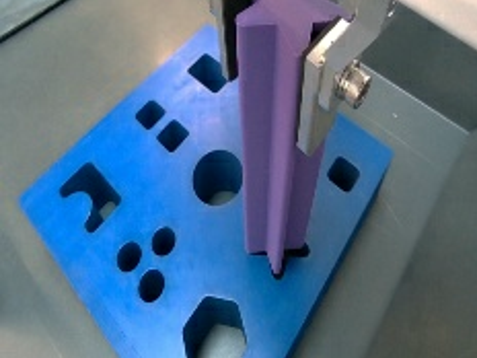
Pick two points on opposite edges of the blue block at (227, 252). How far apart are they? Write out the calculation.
Physical size ~ 22.7 cm
Edge pixels: (75, 149), (312, 309)
Apparent size = sqrt((312 - 75)**2 + (309 - 149)**2) = 286 px
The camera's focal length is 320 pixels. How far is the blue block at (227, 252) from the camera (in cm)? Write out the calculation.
Distance from the camera = focal length * physical size / apparent size = 320 * 22.7 / 286 = 25.4 cm
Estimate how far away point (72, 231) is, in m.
0.248
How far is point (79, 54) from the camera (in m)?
0.425
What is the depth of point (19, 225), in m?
0.309
